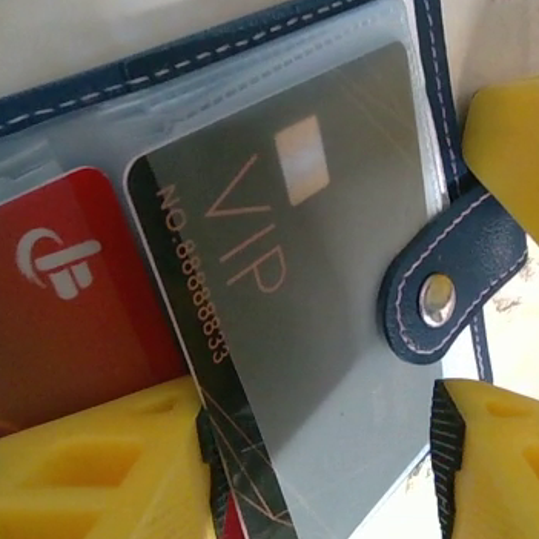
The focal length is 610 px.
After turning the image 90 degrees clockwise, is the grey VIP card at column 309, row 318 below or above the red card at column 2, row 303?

Below.

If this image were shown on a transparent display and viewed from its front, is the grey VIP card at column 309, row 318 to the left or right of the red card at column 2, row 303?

Right.

